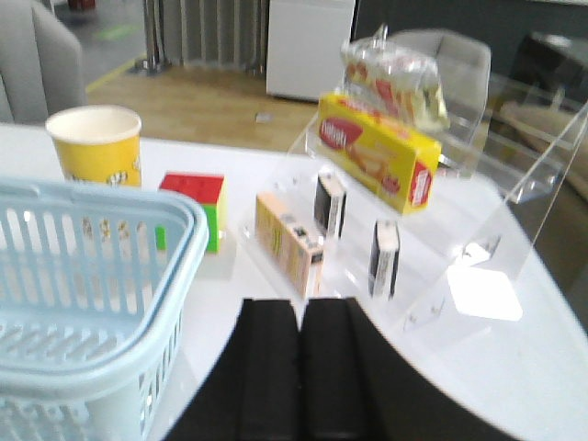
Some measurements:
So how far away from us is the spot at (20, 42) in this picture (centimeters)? 155.5 cm.
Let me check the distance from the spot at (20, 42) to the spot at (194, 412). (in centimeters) 183.8 cm.
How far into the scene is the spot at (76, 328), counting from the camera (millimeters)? 525 mm.
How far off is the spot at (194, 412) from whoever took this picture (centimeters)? 7.4 cm.
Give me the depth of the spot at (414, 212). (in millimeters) 529 mm.
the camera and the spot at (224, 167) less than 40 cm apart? No.
